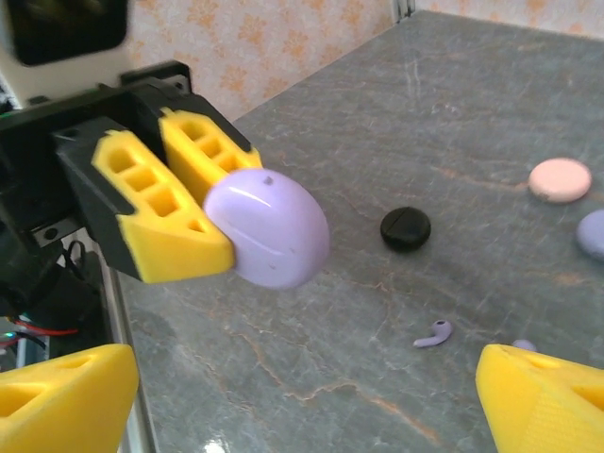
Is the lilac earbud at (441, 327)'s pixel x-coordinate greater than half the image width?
Yes.
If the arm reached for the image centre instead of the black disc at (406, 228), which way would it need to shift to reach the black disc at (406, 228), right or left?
Right.
